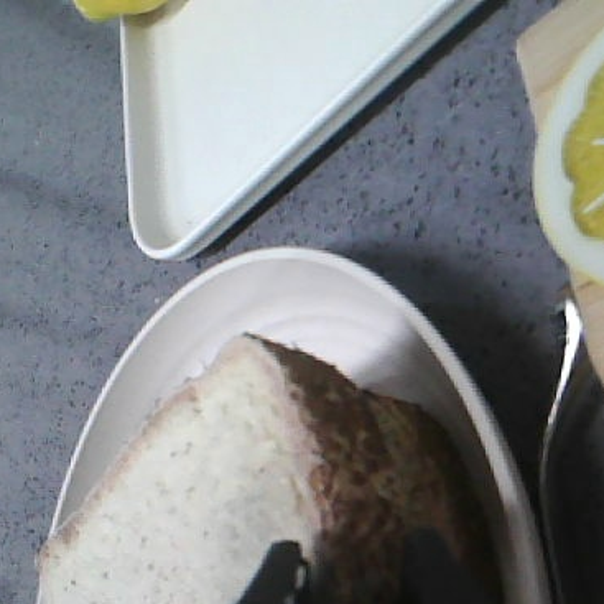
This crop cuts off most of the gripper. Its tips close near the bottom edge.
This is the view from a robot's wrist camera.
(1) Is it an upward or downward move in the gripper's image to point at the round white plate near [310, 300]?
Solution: up
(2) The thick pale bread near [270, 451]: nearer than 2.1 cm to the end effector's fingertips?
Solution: no
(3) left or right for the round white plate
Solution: left
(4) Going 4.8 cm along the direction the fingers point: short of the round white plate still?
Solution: yes
